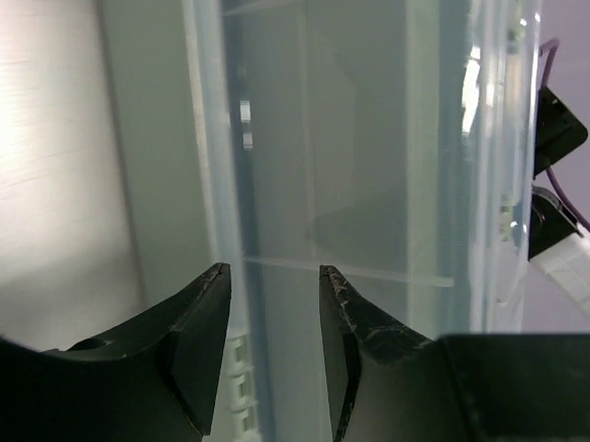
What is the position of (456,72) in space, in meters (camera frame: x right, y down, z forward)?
(0.054, -0.050, 0.133)

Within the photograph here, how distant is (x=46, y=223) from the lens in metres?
0.217

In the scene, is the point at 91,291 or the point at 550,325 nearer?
the point at 91,291

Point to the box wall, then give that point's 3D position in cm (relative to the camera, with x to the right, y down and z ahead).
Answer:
[357, 164], at (2.4, -2.1, 15.2)

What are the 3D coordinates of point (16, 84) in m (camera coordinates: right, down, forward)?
(-0.143, -0.071, 0.201)

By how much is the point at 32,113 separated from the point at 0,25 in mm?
42

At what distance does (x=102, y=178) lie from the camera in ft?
0.796

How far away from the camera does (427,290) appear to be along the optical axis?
15.1cm

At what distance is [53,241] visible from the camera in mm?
221

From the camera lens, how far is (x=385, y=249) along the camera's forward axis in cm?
15.4

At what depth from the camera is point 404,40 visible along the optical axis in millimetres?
135

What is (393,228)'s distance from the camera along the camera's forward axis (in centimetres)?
15.1

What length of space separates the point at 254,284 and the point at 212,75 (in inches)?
3.68

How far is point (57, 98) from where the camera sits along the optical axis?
218 mm

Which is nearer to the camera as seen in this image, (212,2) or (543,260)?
(212,2)

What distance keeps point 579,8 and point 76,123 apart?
62.5 centimetres

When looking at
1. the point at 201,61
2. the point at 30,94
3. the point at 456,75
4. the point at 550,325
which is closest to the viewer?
the point at 456,75

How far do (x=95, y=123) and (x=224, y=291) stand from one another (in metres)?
0.166
